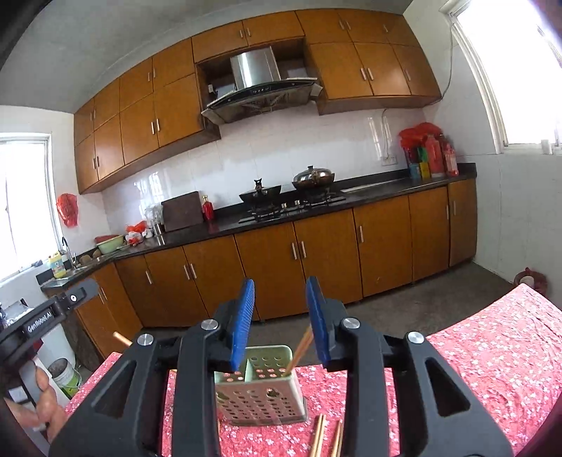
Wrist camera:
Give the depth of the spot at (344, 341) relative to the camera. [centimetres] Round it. Approximately 7 centimetres.
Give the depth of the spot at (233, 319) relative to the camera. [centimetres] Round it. Approximately 8 centimetres.
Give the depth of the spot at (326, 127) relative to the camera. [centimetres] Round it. Approximately 172 centimetres.
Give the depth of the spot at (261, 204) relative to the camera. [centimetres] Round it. Approximately 155 centimetres.
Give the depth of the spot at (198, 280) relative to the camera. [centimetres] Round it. Approximately 142 centimetres.
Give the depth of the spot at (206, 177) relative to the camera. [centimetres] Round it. Approximately 184 centimetres.
